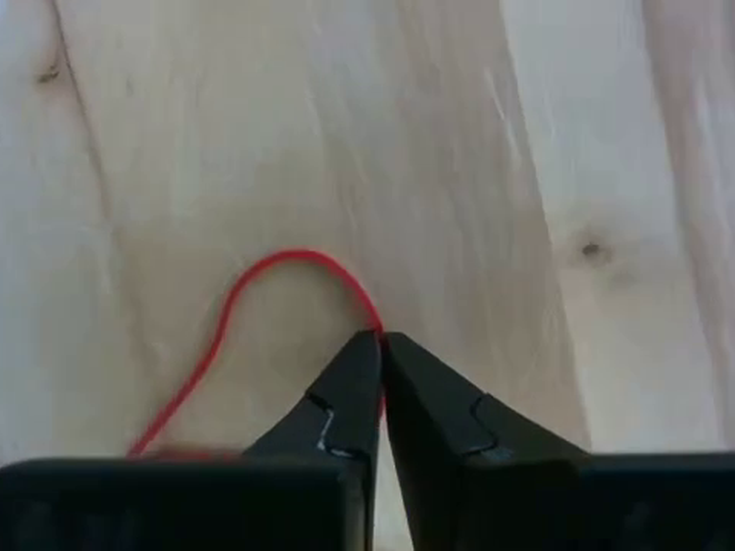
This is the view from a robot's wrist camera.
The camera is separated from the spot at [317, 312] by 101 millimetres.
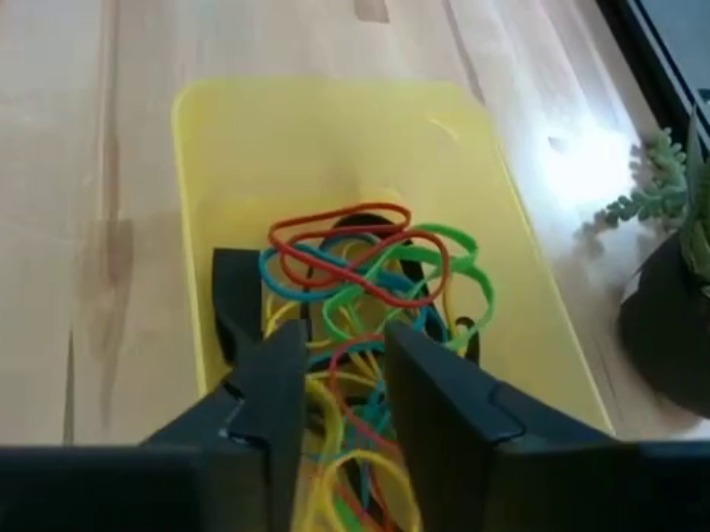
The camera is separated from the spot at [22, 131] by 211 millimetres.
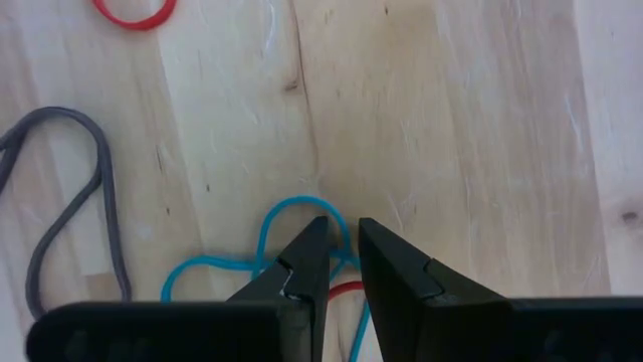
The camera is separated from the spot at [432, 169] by 106 millimetres.
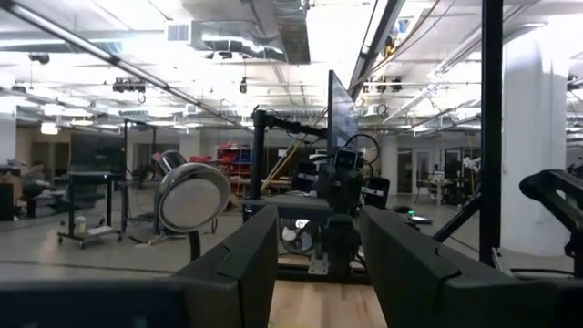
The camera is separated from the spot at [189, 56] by 3534 millimetres.
